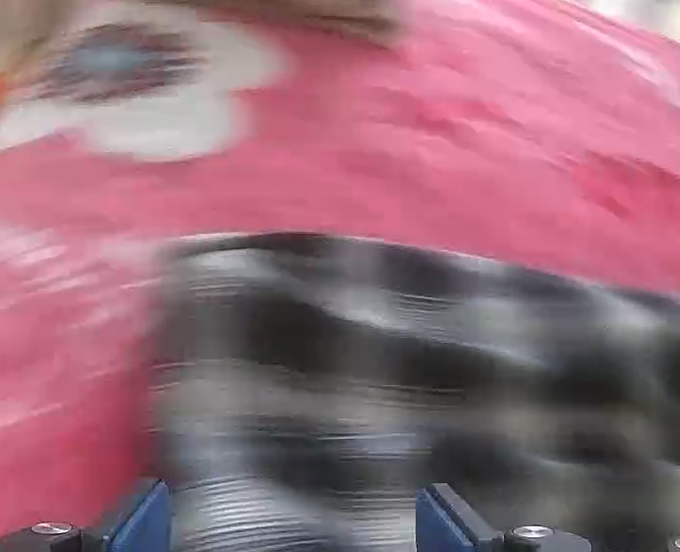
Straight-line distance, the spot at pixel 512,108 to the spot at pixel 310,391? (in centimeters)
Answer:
approx. 37.8 centimeters
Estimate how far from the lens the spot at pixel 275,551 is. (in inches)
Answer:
approx. 8.0 inches
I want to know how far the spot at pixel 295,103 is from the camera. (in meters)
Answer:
approx. 0.458 meters
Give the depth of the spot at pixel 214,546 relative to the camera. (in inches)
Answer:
approx. 7.8 inches
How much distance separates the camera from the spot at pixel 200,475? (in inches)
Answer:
approx. 8.6 inches
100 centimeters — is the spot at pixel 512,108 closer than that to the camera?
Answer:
yes
